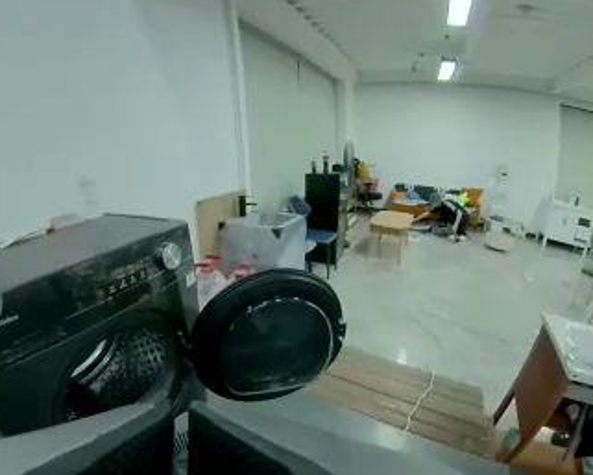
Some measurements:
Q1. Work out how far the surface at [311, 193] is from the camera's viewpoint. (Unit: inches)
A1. 130.7

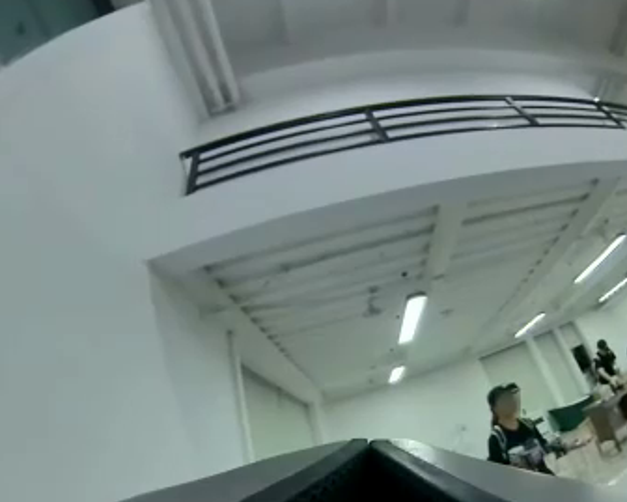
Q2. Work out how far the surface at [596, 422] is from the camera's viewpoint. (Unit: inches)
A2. 82.3

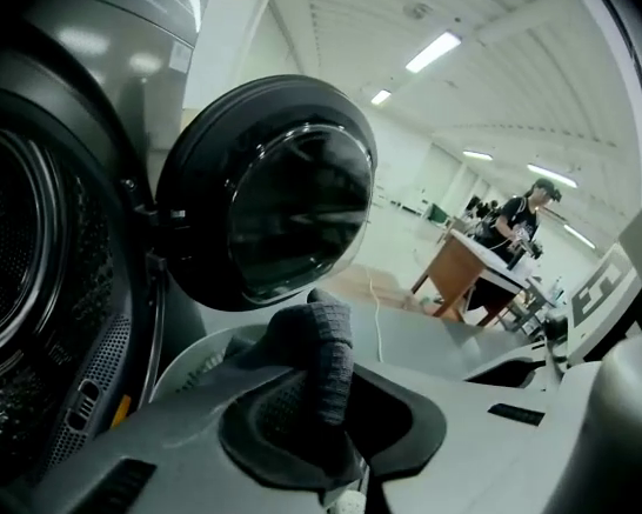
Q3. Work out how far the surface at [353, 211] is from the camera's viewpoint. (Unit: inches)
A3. 15.8

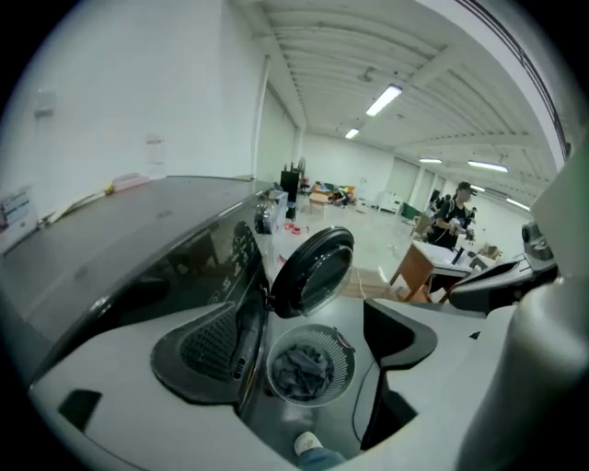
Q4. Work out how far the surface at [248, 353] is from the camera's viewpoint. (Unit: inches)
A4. 15.4

